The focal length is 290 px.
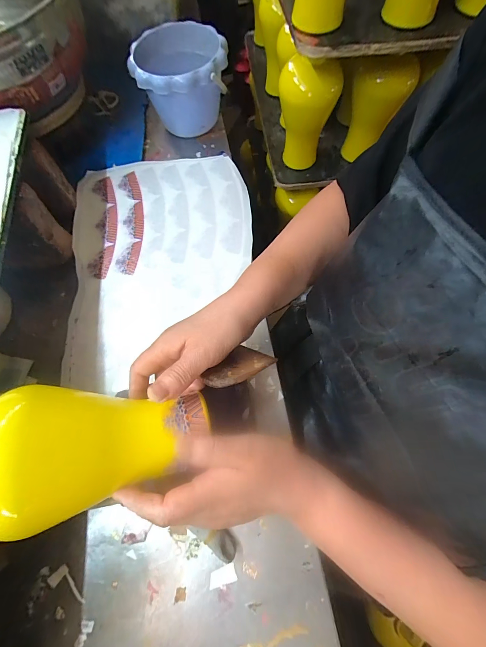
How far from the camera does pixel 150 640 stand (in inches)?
11.10

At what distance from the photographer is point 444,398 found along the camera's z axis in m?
0.188

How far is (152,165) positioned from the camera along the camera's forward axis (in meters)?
0.513

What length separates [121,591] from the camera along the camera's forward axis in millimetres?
298

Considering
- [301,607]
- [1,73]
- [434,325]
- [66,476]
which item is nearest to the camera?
[434,325]

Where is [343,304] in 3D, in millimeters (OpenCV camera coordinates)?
(85, -16, 245)

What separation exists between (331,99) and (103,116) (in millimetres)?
437

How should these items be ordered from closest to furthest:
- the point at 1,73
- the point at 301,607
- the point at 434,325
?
the point at 434,325 < the point at 301,607 < the point at 1,73

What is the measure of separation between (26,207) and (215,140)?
35.2 centimetres

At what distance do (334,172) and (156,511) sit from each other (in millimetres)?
650

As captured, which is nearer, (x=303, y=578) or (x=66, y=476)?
(x=66, y=476)

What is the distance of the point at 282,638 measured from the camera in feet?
0.912

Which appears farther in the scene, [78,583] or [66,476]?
[78,583]

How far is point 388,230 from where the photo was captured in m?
0.203

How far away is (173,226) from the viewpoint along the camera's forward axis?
47.2 cm

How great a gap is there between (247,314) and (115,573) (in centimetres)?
30.8

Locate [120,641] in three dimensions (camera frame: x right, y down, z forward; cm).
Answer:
(-12.0, 31.2, 28.3)

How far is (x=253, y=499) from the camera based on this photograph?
222mm

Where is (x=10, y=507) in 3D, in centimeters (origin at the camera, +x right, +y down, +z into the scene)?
(-15.4, 12.2, 19.1)

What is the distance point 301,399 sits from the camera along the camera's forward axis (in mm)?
357

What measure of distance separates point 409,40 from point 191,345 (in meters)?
0.481

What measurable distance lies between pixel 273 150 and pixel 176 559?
2.403ft
